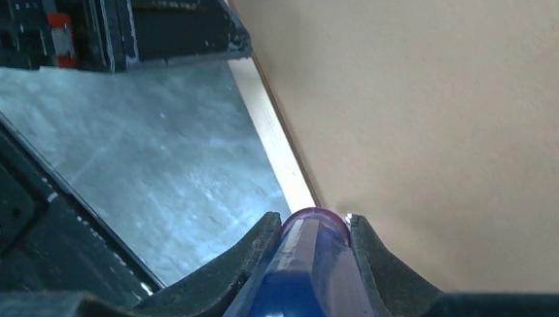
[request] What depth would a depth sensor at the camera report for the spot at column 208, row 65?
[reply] 28.2 cm
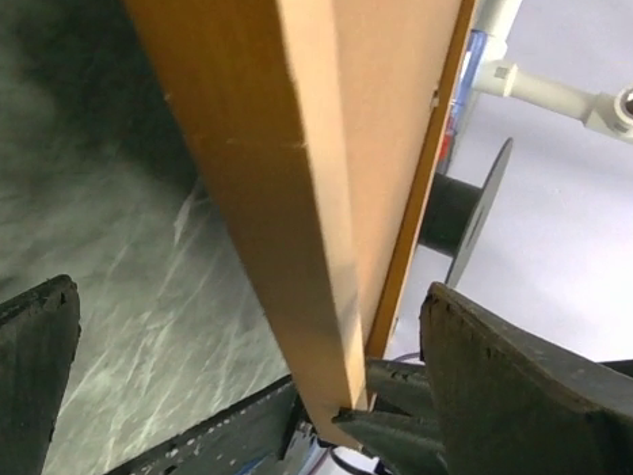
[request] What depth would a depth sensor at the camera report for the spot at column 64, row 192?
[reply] 15.2 cm
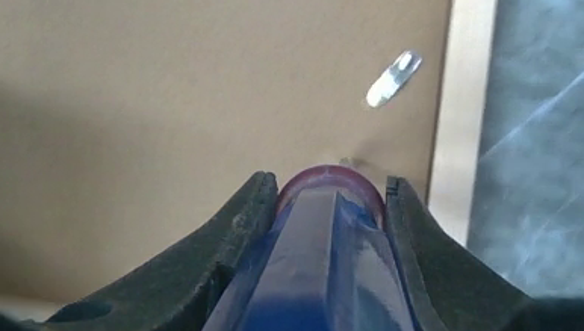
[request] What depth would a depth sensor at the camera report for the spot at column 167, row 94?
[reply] 25.1 cm
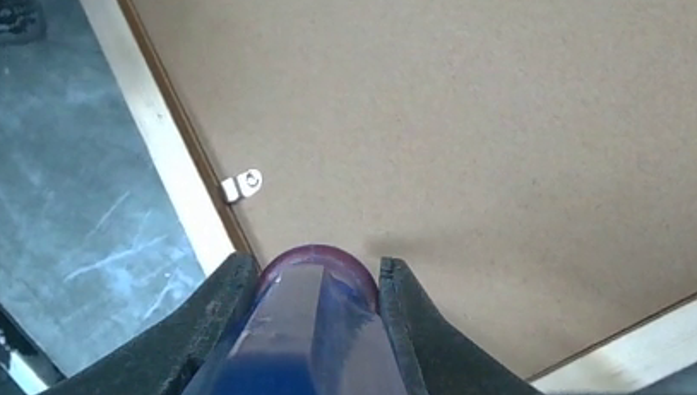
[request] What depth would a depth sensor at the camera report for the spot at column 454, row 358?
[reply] 9.1 cm
